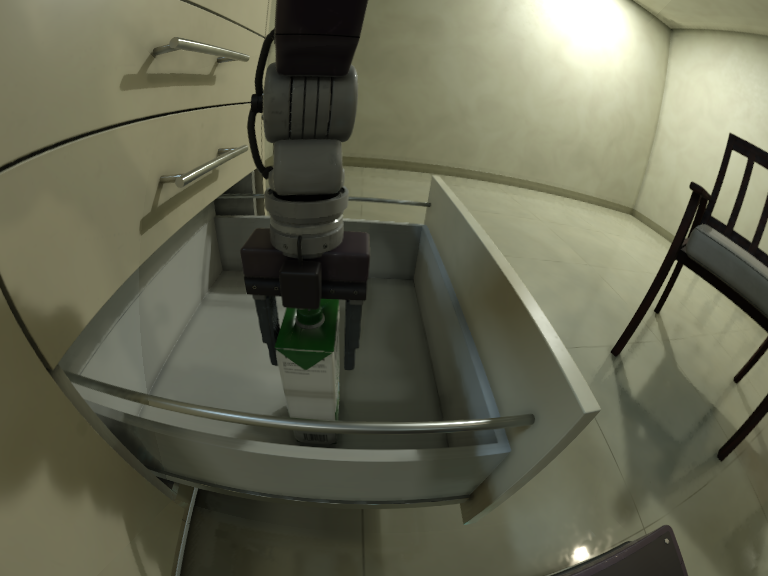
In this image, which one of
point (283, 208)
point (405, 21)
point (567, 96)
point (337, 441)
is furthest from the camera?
point (567, 96)

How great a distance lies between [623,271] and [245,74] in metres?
1.952

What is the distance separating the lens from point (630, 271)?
4.795 feet

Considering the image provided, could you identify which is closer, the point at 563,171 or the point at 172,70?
the point at 172,70

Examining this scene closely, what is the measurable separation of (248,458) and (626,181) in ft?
13.204

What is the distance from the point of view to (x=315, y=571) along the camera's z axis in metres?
0.352

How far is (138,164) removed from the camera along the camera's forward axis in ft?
0.737

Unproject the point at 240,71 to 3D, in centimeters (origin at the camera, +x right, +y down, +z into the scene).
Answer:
(-24.7, -37.2, 40.7)

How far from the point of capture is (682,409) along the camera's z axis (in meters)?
0.635

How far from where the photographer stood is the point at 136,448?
253mm

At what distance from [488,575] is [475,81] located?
2.968 meters

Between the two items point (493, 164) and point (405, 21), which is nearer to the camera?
point (405, 21)

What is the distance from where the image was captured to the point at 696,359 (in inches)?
32.90

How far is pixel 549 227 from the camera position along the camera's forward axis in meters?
1.843

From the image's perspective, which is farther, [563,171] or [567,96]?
[563,171]

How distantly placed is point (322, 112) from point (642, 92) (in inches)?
155.12

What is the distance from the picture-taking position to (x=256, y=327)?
56.8 centimetres

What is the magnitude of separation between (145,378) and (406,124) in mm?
2598

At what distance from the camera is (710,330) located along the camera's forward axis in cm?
102.4

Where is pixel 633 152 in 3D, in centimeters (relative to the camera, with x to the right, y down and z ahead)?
(278.9, -151.5, 246.7)

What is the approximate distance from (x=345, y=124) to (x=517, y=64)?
2.891 m

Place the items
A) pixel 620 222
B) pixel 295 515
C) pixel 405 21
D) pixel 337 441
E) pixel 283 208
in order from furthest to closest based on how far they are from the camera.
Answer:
pixel 620 222, pixel 405 21, pixel 295 515, pixel 337 441, pixel 283 208

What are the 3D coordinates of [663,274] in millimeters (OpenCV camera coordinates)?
(865, -42, 691)
